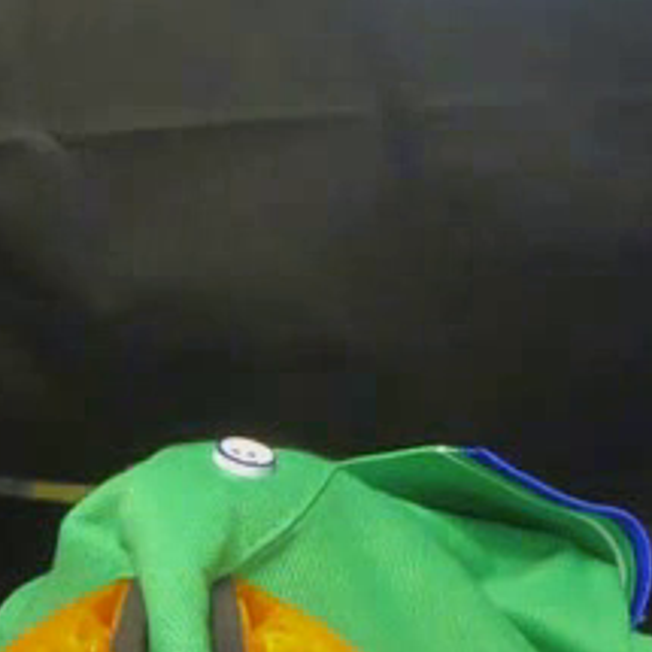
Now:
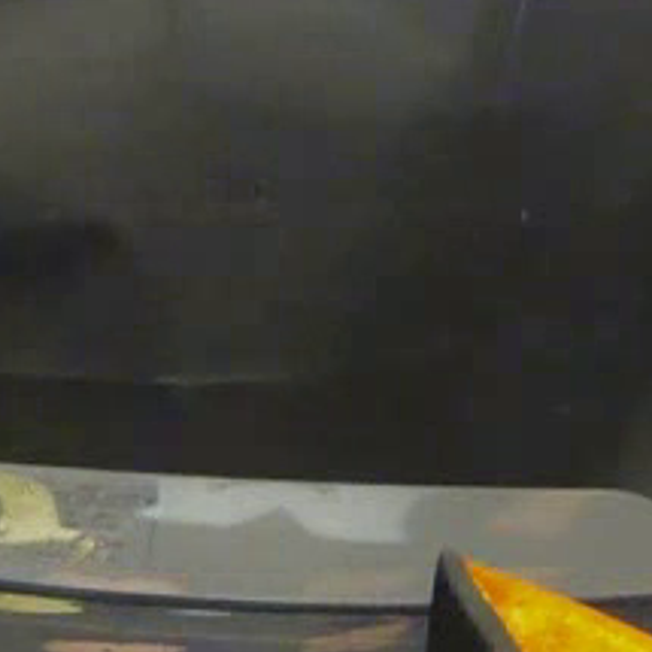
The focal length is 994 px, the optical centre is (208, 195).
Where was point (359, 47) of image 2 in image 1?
[586, 175]
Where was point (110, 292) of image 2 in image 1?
[353, 394]
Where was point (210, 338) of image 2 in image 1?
[444, 432]
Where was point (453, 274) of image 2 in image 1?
out of view
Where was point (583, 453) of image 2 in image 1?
out of view
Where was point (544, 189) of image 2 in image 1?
out of view
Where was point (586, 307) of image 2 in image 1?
out of view
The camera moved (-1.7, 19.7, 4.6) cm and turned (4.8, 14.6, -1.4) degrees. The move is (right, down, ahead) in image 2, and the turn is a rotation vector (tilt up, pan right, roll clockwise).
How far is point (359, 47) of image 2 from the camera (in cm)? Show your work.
Match in image 1: (586, 175)
Lens distortion: too large to triangulate
Estimated depth ≈ 80.7 cm
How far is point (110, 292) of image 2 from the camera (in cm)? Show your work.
Match in image 1: (353, 394)
Lens distortion: too large to triangulate
Estimated depth ≈ 85.4 cm
